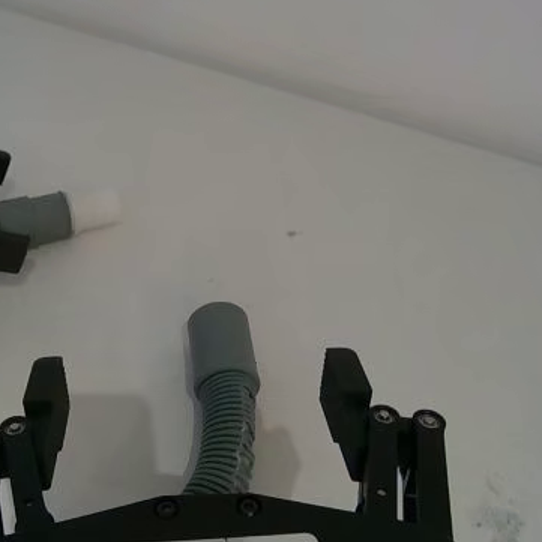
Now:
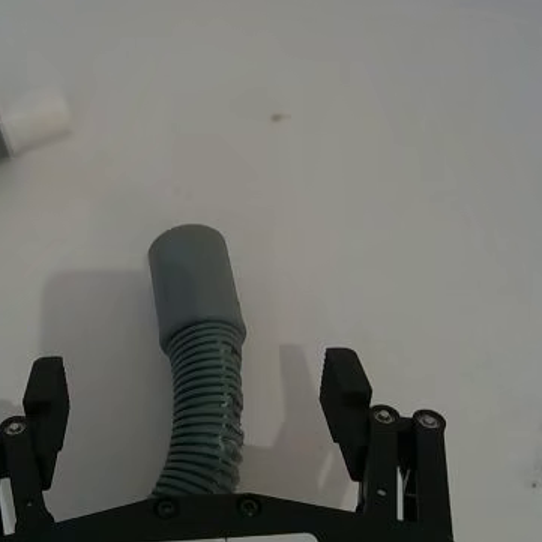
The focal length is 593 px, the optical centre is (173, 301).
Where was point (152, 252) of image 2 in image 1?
[189, 323]
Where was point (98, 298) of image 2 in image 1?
[137, 357]
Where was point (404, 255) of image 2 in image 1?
[380, 343]
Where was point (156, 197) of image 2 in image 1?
[186, 285]
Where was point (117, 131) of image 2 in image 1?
[157, 233]
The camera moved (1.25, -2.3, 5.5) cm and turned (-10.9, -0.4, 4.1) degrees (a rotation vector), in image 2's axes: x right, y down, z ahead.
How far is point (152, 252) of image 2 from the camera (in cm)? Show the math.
Match in image 1: (189, 323)
Lens distortion: small
With the camera's turn undone = (189, 323) rotated by (10.9, 0.4, -4.1) degrees = (191, 208)
Disparity in y = 208 - 252 = -44 px
Pixels from centre = 208 - 301 = -93 px
Depth = (focal length * move down - pixels from centre * move ahead) / disparity = (593 * (-2.3) - (-93) * 5.5) / (-44) = (-1363.9 - (-511.5)) / (-44) = -852.4 / (-44) = 19.4 cm
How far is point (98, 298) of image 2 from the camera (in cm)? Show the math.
Match in image 1: (137, 357)
Lens distortion: small
With the camera's turn undone = (137, 357) rotated by (10.9, 0.4, -4.1) degrees = (141, 246)
Disparity in y = 246 - 298 = -52 px
Pixels from centre = 246 - 301 = -55 px
Depth = (focal length * move down - pixels from centre * move ahead) / disparity = (593 * (-2.3) - (-55) * 5.5) / (-52) = (-1363.9 - (-302.5)) / (-52) = -1061.4 / (-52) = 20.4 cm
